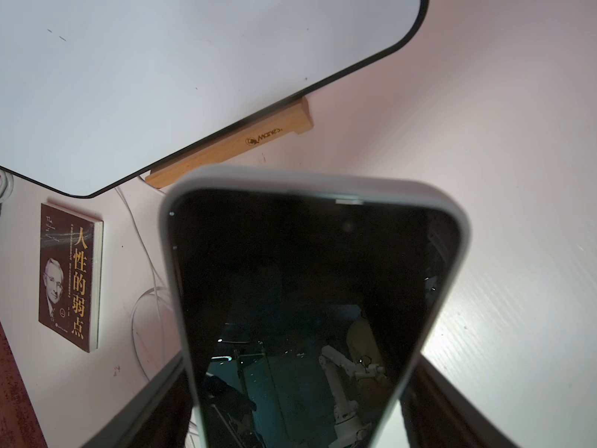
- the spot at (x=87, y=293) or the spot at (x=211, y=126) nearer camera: the spot at (x=211, y=126)
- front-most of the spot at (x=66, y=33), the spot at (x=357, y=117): the spot at (x=66, y=33)
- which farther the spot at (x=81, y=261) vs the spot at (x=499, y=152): the spot at (x=81, y=261)
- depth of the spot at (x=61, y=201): 42 cm
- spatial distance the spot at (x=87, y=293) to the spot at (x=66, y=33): 38 cm
